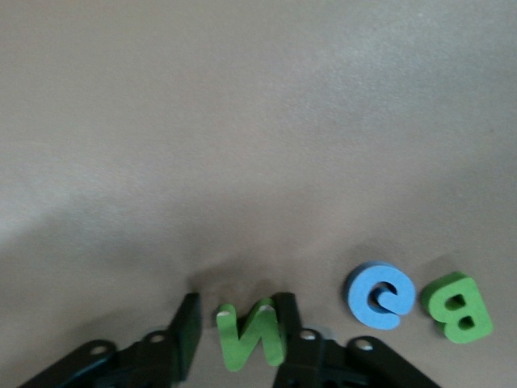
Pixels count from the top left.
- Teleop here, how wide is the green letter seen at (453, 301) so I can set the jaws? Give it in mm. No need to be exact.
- 24 mm
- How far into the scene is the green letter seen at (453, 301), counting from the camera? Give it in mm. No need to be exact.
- 155 mm
